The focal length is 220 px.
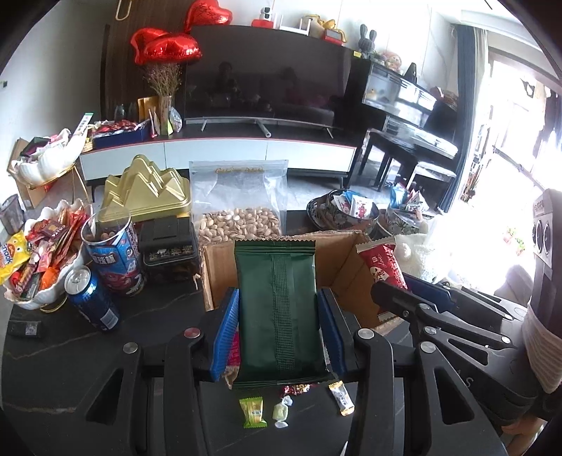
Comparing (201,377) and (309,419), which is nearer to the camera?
(201,377)

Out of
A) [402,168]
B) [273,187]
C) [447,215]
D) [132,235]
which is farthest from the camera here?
[447,215]

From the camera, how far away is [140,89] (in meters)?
1.011

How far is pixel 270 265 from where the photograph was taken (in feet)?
0.423

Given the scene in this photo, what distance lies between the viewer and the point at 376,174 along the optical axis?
191.2cm

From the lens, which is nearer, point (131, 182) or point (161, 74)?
point (131, 182)

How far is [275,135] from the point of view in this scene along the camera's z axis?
1.290 meters

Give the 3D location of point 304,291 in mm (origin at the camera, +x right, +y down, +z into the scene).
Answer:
(15, 31, 122)

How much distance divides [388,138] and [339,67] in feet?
2.583

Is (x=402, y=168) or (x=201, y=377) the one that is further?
(x=402, y=168)

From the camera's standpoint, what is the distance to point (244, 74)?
1.139 metres

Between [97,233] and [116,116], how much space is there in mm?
1417

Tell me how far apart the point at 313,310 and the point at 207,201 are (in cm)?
37.5

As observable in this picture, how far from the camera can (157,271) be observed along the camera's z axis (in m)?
0.337

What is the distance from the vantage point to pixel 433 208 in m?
1.810

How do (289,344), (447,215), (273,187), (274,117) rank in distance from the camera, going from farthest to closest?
(447,215) → (274,117) → (273,187) → (289,344)

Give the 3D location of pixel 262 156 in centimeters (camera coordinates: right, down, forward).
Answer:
(-10.3, -52.1, 131.0)

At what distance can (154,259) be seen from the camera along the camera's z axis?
12.76 inches

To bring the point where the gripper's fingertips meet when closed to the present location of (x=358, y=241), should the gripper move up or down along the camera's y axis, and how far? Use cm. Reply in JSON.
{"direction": "up", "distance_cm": 3.0}

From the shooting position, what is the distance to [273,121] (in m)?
1.433

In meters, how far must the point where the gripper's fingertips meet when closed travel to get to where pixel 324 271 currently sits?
0.242

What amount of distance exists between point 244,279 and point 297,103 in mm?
1631

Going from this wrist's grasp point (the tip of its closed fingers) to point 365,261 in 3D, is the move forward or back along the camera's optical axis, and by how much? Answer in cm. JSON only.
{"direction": "forward", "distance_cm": 3.5}

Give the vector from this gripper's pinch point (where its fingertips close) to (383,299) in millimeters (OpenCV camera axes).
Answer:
(77, 10, 9)

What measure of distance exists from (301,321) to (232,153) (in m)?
1.298

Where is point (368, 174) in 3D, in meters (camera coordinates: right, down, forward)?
(0.918, -0.656, 2.001)

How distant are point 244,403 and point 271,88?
5.386 feet
